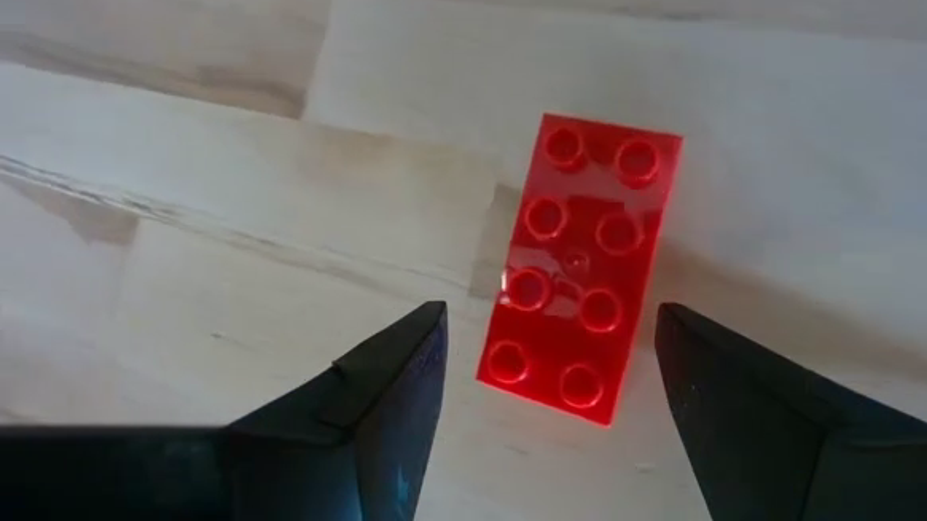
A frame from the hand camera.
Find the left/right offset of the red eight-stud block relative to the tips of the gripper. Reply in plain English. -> Just about 4 mm right.
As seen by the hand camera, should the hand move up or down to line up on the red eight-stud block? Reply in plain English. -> It's up.
